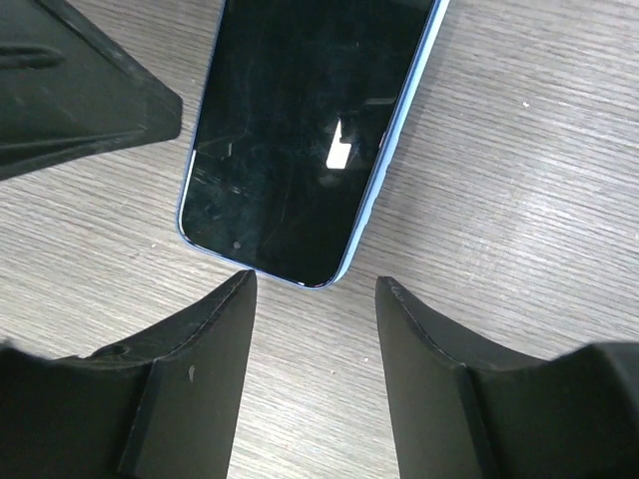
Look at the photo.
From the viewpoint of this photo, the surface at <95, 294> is 8.0 inches away.
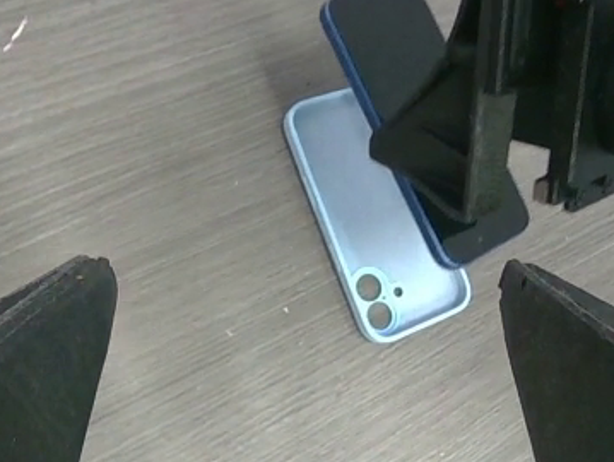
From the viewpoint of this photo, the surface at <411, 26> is 13.5 inches away.
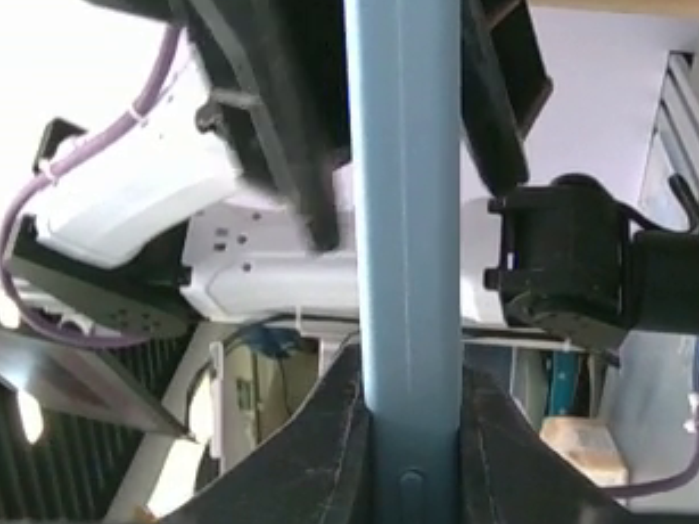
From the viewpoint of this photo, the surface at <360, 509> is 3.5 inches away.
